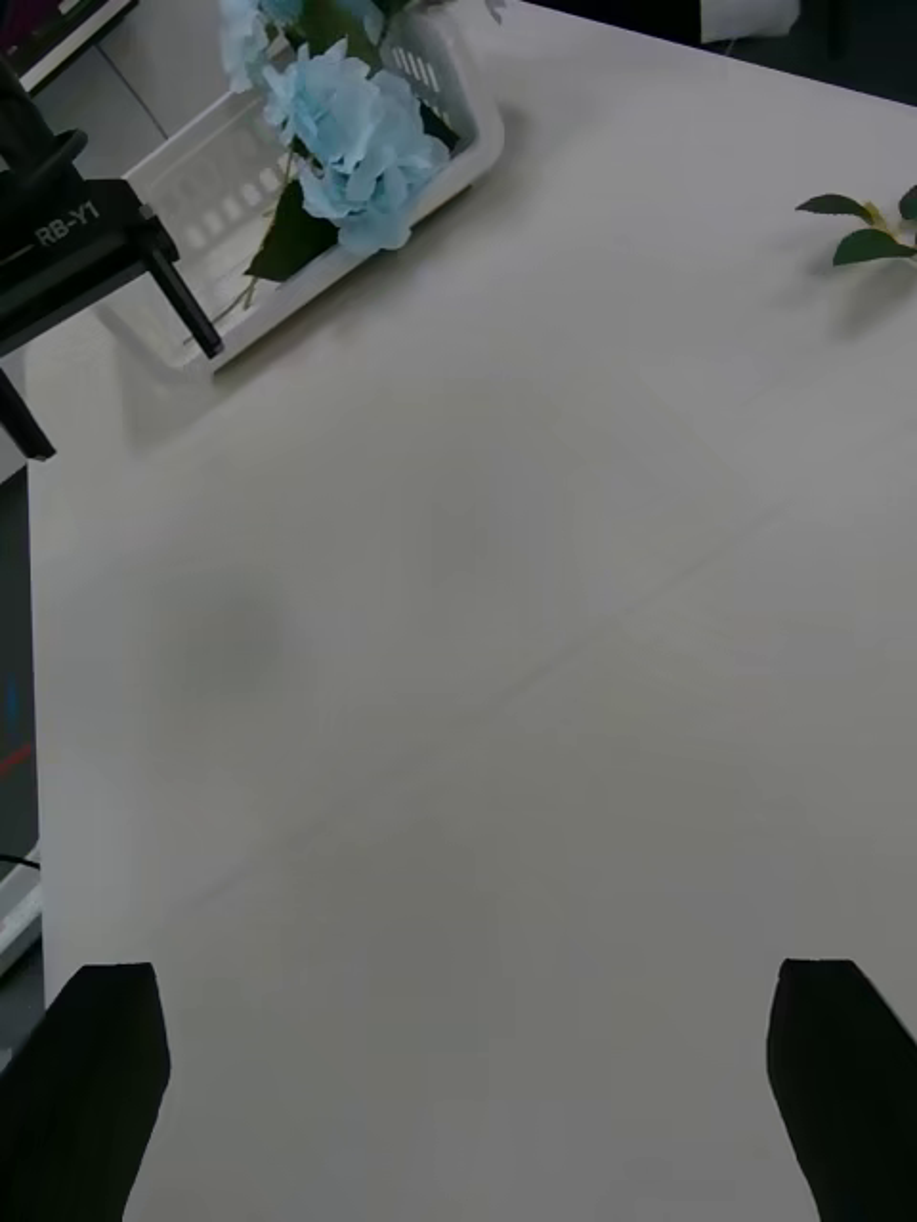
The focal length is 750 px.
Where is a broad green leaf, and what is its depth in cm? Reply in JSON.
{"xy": [291, 239], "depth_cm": 63.0}
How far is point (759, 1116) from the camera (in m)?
0.252
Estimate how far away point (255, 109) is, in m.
0.767
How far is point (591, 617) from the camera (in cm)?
38.2
